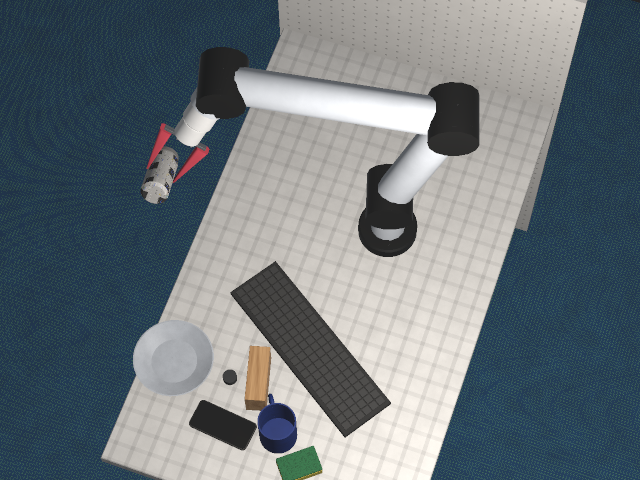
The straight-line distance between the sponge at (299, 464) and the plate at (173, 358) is 0.39 m.
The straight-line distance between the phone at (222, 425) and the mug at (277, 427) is 0.12 m.
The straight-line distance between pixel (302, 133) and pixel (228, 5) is 1.11 m.
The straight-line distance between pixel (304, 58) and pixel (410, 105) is 0.77 m.
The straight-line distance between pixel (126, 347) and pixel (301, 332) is 0.90 m.
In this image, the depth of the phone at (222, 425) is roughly 3.50 m.
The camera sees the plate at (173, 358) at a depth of 3.57 m.
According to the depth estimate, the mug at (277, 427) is 3.50 m from the camera.
